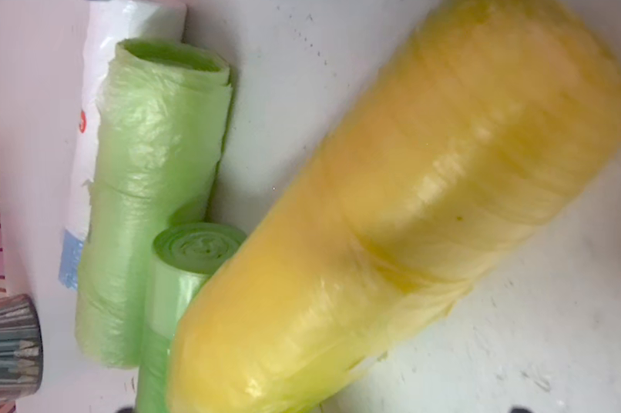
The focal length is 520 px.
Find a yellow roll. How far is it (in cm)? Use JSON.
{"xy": [492, 118], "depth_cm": 10.1}
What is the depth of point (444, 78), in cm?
10.4
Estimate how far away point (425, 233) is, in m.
0.115
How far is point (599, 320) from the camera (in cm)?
12.5
